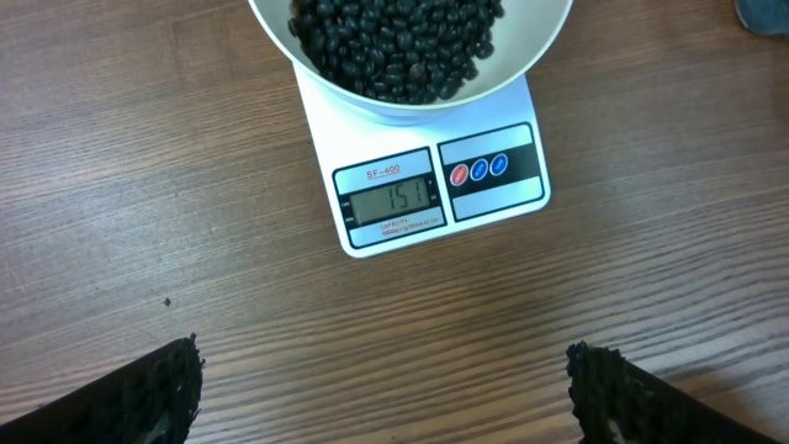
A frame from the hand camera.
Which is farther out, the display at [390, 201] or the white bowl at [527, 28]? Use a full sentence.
Seen from the camera, of the display at [390, 201] and the white bowl at [527, 28] the further one is the display.
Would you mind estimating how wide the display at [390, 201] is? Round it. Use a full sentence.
The display at [390, 201] is roughly 0.02 m across.
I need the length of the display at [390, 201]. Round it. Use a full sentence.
In real life, the display at [390, 201] is about 0.05 m long.
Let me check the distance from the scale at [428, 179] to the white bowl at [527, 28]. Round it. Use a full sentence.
The estimated distance from the white bowl at [527, 28] to the scale at [428, 179] is 0.11 m.
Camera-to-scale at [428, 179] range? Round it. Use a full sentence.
The scale at [428, 179] sits 0.27 m from the camera.
